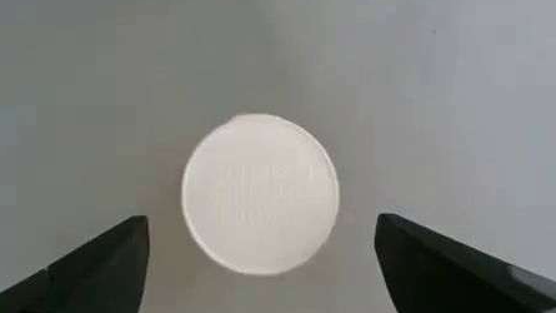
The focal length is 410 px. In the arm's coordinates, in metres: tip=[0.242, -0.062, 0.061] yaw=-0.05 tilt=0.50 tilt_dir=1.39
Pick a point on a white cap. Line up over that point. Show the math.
White cap: at (259, 197)
Going straight down, the gripper lands at: (273, 236)
Error right in the image ~ -0.004 m
Error up in the image ~ 0.010 m
Image right, in the arm's axes = (cos(yaw), sin(yaw)) = (cos(-0.05), sin(-0.05)) = (0.999, -0.050)
Image up, in the arm's axes = (-sin(yaw), cos(yaw)) = (0.050, 0.999)
Move = error right * image right + error up * image up = -0.004 * (0.999, -0.050) + 0.010 * (0.050, 0.999) = (-0.003, 0.010) m
New position = tip + move = (0.242, -0.062) + (-0.003, 0.010) = (0.239, -0.052) m
Length of the move = sqrt((-0.003)**2 + 0.010**2) = 0.010 m
Lined up already (within 0.02 m)? 0.010 < 0.02, so yes
